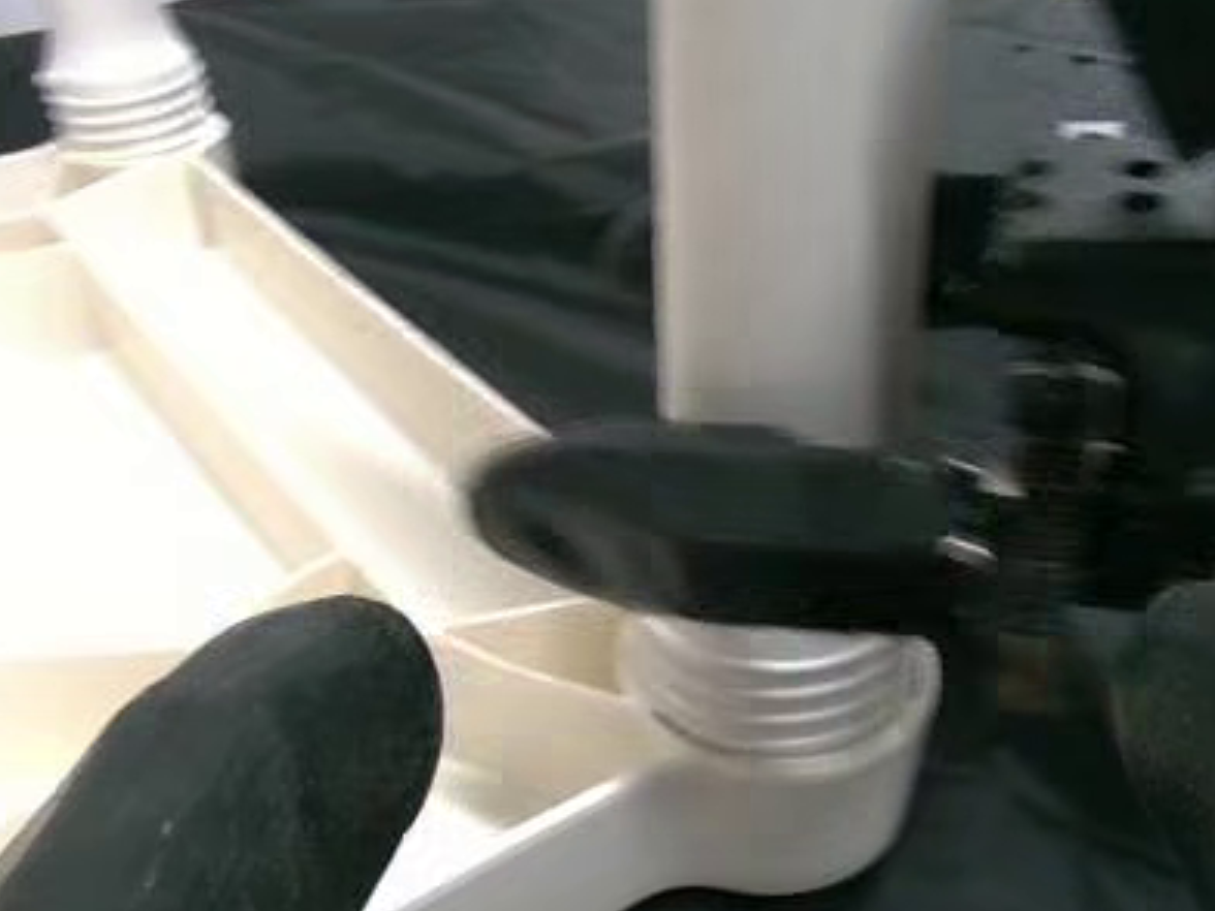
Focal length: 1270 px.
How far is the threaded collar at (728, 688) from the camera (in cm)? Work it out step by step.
Actual size ~ 4.2 cm
Opposite edges: (625, 680), (903, 704)
Size in the image = sqrt((903 - 625)**2 + (704 - 680)**2) = 279 px
Distance from the camera = focal length * actual size / size in the image = 1270 * 4.2 / 279 = 19.1 cm
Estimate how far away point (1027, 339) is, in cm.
16.0
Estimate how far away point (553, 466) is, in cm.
15.8
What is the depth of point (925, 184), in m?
0.161
